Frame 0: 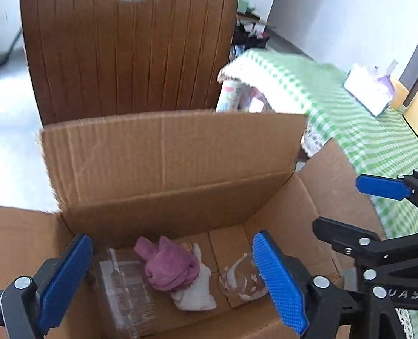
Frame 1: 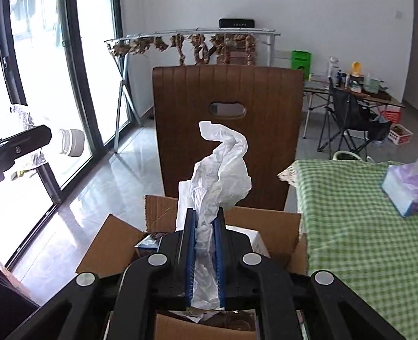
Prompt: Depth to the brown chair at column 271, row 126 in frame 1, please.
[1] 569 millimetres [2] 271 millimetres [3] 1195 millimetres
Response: [1]

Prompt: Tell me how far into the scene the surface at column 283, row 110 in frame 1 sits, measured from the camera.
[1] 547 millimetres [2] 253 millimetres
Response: [1]

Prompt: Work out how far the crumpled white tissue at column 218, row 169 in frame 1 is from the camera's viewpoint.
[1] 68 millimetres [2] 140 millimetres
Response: [2]

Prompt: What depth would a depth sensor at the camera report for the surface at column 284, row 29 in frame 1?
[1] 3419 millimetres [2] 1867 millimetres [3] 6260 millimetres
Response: [2]

